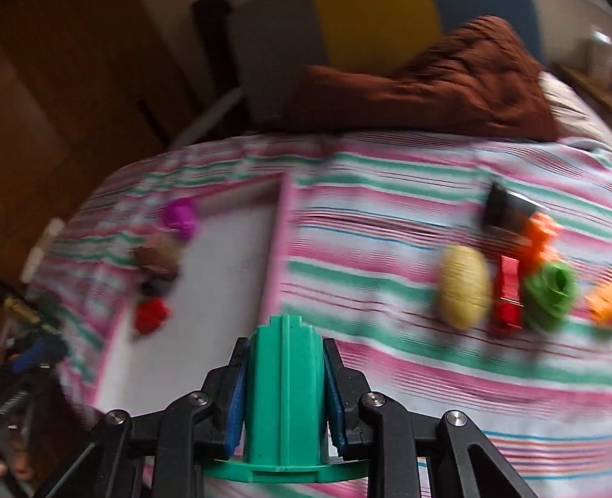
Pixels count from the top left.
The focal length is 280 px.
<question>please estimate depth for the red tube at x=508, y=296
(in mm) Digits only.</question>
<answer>175</answer>
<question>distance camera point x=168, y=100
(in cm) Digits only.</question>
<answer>117</answer>
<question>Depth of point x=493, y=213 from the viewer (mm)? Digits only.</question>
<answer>212</answer>
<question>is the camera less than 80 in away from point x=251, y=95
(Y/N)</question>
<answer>Y.</answer>
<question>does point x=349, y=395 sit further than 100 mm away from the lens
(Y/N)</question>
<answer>N.</answer>
